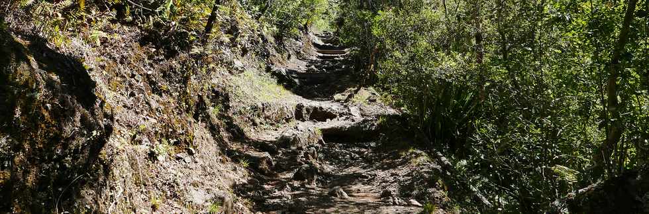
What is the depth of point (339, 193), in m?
6.25
